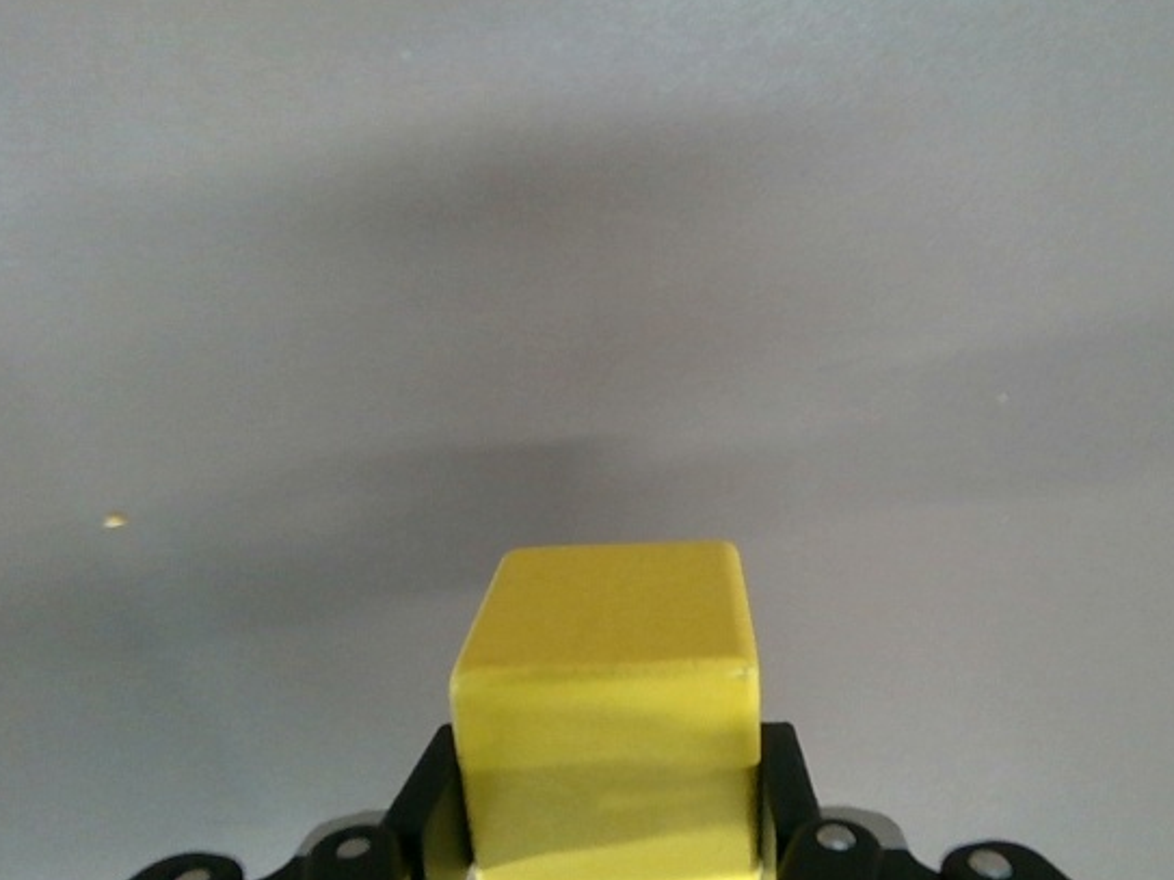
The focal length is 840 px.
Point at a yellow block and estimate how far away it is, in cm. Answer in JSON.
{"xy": [606, 701], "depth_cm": 12.6}
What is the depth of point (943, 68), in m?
0.23
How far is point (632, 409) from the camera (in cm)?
27.7
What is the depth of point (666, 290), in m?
0.26
